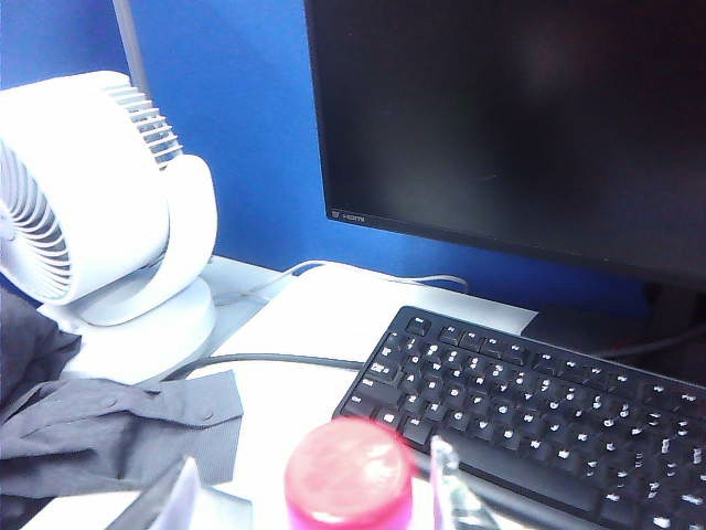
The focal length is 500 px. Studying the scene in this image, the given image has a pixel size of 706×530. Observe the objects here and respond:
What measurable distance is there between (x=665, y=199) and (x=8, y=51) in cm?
62.9

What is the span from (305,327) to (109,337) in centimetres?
20.3

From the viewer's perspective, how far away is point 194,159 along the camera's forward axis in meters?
0.488

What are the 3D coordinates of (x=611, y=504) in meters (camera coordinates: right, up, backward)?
(0.163, -0.155, -0.325)

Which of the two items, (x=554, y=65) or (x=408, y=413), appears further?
(x=408, y=413)

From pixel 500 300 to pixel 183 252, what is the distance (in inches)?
13.71

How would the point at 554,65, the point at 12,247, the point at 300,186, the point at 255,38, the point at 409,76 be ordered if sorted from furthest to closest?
1. the point at 300,186
2. the point at 255,38
3. the point at 12,247
4. the point at 409,76
5. the point at 554,65

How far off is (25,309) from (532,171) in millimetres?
435

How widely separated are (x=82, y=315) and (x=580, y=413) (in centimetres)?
49.4

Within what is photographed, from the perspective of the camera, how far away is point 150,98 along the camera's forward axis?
685 millimetres

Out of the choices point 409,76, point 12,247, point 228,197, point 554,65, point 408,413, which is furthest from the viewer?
point 228,197

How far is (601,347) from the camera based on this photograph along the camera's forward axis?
1.519ft

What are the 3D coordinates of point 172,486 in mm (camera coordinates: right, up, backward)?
(-34, -40, -91)

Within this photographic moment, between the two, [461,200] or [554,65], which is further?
[461,200]

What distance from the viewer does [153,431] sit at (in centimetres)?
39.4

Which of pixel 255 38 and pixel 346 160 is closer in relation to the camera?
pixel 346 160

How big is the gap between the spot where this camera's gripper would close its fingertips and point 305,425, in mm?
337

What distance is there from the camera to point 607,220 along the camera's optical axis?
339 millimetres

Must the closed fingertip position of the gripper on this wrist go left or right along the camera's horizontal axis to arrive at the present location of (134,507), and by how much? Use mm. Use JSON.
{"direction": "left", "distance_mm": 27}

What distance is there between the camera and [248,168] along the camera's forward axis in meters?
0.660

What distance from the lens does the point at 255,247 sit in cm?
72.8

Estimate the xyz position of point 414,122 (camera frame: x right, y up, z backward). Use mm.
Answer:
(40, 103, -367)

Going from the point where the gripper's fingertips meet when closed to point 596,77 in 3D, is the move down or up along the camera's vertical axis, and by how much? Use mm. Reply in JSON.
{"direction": "up", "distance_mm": 147}

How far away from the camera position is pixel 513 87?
12.73 inches

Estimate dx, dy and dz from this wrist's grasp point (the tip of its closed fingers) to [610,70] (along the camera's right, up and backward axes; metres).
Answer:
(0.155, 0.150, -0.198)

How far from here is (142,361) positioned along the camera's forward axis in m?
0.503
